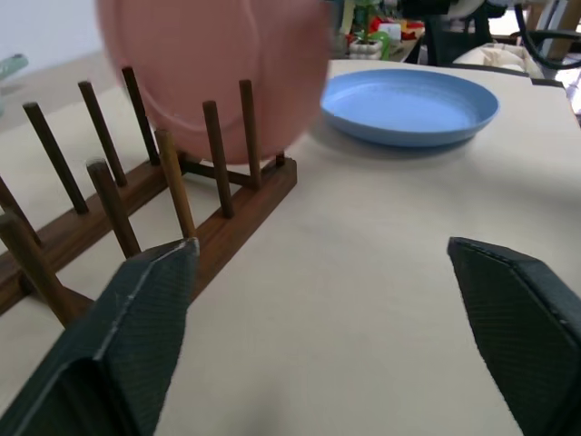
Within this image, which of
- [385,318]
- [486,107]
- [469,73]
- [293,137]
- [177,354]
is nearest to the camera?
[177,354]

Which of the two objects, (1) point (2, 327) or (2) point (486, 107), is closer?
(1) point (2, 327)

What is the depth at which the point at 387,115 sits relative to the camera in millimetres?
396

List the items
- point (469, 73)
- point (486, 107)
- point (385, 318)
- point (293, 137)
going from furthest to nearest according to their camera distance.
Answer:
point (469, 73) → point (486, 107) → point (293, 137) → point (385, 318)

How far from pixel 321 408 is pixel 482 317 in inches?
3.72

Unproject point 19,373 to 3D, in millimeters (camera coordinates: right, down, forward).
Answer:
(-133, 74, 173)

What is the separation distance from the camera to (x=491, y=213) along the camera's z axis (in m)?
0.260

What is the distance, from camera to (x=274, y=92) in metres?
0.220

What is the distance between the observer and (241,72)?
22.2 cm

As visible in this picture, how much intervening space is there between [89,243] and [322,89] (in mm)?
186

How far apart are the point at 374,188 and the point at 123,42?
0.216 metres

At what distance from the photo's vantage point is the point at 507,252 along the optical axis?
3.20 inches

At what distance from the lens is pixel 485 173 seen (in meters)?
0.304

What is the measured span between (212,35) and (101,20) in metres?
0.098

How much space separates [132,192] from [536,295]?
0.265m

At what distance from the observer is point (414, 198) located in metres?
0.278

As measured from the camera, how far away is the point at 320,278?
0.215 m

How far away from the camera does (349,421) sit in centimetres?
14.9

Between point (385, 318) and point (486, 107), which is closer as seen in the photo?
point (385, 318)

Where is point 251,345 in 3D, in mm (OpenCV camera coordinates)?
(-20, 62, 180)

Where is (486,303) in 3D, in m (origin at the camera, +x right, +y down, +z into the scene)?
(0.046, 0.020, 0.084)

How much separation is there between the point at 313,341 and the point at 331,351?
0.41 inches
